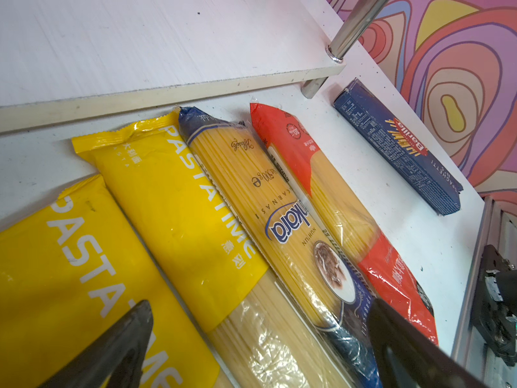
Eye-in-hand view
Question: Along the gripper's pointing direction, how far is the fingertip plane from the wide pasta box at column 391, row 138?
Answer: Approx. 29.1 cm

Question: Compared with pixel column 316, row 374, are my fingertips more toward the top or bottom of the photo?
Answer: Top

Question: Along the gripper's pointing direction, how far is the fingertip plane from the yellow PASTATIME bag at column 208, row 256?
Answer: Approx. 5.9 cm

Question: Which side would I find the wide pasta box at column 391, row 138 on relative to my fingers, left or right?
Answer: Right

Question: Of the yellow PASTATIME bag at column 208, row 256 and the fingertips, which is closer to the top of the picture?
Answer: The yellow PASTATIME bag at column 208, row 256

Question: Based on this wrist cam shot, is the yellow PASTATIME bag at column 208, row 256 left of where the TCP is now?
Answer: Yes

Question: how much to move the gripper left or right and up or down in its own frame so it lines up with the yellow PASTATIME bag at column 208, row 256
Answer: Left 3.5 cm, down 2.3 cm

